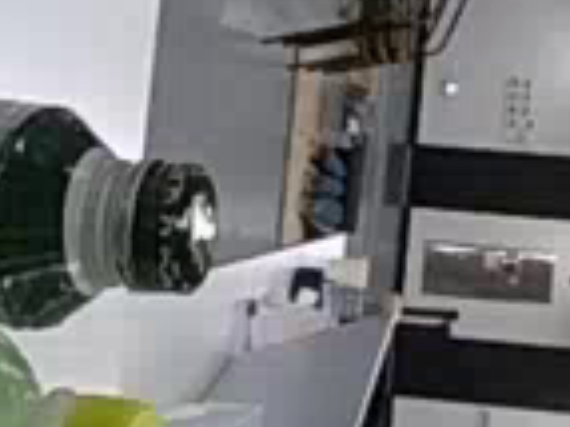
foreground pick, point (1, 285) vs point (500, 9) = point (1, 285)
point (504, 325) distance to camera (meters) = 7.2
distance from camera to point (544, 221) (meters) = 7.2
camera-to-point (536, 97) distance (meters) = 7.2
